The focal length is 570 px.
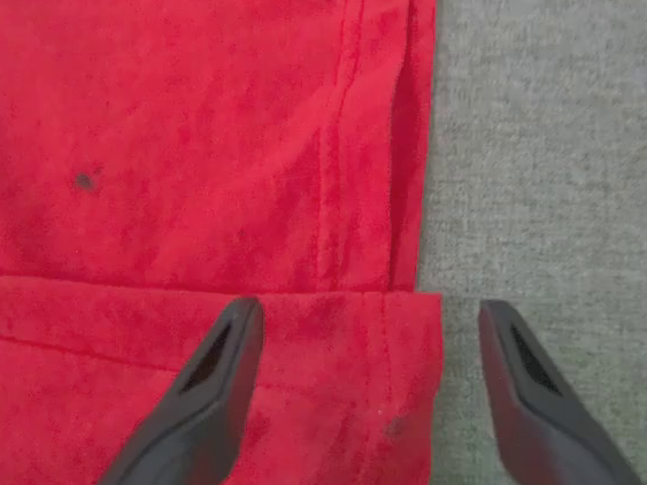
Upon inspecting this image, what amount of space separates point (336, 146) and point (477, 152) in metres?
0.036

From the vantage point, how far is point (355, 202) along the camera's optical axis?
0.441 feet

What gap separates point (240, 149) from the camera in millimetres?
146

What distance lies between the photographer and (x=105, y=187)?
148 mm

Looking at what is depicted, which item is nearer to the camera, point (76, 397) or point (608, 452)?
point (608, 452)

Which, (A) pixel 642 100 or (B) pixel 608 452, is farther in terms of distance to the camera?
(A) pixel 642 100

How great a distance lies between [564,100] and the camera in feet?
0.466

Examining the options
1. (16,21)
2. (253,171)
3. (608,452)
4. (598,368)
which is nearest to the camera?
(608,452)

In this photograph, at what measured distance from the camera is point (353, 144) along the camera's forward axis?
13.8 cm

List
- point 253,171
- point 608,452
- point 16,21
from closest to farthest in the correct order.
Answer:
point 608,452, point 253,171, point 16,21

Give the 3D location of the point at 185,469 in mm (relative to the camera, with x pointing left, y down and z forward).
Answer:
(18, 29, 75)

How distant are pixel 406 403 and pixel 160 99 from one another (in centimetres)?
10.1

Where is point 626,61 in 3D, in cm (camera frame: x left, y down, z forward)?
(-8.0, -4.8, 14.4)

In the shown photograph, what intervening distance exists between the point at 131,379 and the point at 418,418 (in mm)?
65

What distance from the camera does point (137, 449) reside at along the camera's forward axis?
2.97 inches

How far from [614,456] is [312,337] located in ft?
0.223

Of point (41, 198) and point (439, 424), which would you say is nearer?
point (439, 424)

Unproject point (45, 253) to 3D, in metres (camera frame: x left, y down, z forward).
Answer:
(0.068, 0.003, 0.144)

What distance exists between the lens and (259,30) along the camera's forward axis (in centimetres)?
15.7

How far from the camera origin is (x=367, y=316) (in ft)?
0.403

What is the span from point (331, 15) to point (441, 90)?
38 millimetres

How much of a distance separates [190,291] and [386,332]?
46 millimetres

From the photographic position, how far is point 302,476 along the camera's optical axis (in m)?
0.116
